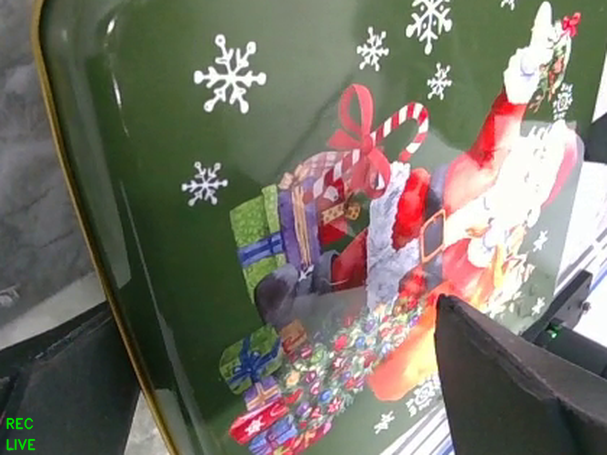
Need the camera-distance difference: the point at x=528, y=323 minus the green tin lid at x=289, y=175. The gap is 11.9cm.
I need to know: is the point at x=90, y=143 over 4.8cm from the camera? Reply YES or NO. YES
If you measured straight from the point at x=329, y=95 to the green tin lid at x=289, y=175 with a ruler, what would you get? Close to 1.8cm.
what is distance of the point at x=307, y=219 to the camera The depth is 12.3cm.
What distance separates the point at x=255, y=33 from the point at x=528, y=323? 18.6cm or so.
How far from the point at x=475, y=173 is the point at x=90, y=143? Around 10.8cm.
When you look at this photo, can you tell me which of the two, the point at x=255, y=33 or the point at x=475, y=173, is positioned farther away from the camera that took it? My answer is the point at x=475, y=173.
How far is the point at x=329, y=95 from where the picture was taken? Looks like 11.3cm.
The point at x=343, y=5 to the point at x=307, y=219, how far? Best guess: 4.4cm.
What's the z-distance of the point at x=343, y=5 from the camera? Estimated at 10.7cm.
